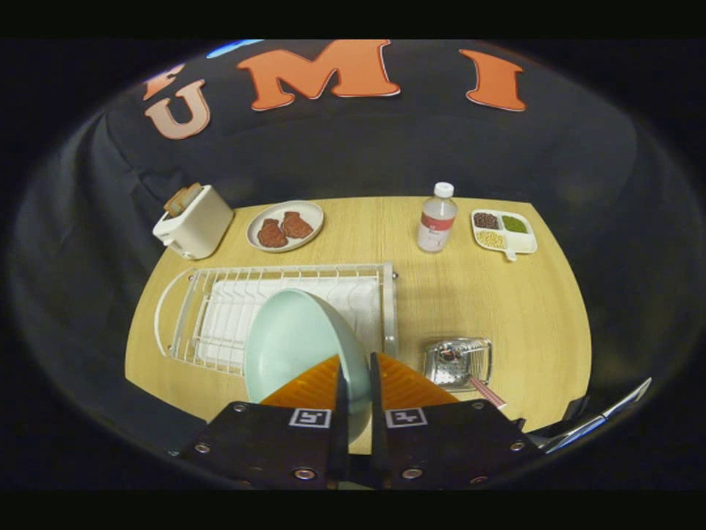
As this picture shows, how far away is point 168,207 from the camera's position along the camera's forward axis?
44.7cm

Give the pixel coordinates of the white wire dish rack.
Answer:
(213, 294)

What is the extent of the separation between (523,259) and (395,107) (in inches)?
17.97

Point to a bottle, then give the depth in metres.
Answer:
[438, 218], 0.373 metres

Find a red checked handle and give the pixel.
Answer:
[485, 392]

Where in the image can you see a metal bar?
(599, 420)

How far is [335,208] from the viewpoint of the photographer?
0.584 metres

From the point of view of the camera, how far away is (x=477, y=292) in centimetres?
41.6

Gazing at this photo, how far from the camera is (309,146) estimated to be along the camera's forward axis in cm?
50.0

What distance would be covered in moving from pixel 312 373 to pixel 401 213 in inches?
19.56

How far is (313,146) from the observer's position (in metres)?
0.502

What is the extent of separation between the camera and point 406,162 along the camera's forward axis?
1.688 feet

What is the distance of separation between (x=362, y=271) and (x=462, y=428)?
0.394m

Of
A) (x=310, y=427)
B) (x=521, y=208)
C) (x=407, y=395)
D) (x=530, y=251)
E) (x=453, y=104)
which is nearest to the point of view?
(x=310, y=427)

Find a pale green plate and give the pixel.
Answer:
[290, 341]

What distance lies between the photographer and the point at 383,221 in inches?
21.21

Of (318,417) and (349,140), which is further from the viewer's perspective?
(349,140)

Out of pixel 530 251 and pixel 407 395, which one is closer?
pixel 407 395

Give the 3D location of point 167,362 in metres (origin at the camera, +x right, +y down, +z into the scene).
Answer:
(-0.423, 0.247, 0.380)

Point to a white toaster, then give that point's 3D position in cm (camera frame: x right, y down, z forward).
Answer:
[195,221], at (-37.5, -12.4, 47.8)

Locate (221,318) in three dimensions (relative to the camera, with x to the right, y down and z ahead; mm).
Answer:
(-273, 124, 437)

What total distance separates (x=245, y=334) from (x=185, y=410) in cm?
25.6

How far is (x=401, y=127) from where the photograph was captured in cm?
43.4
